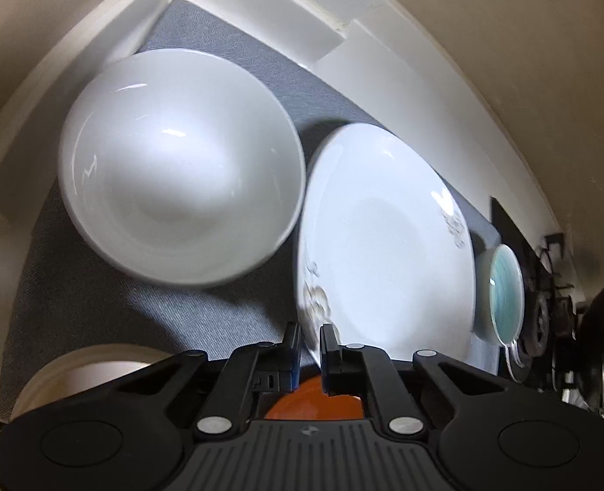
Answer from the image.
What's the camera depth reading for the spot at column 120, row 136?
a. 161 millimeters
b. 112 millimeters
c. 78 millimeters
Answer: a
What is the depth value of the spot at column 335, row 199?
a. 392 millimeters
b. 155 millimeters
c. 247 millimeters
Answer: c
Which one is more in the foreground, the spot at column 210, row 315 or the spot at column 353, row 223?
a. the spot at column 210, row 315
b. the spot at column 353, row 223
Answer: a
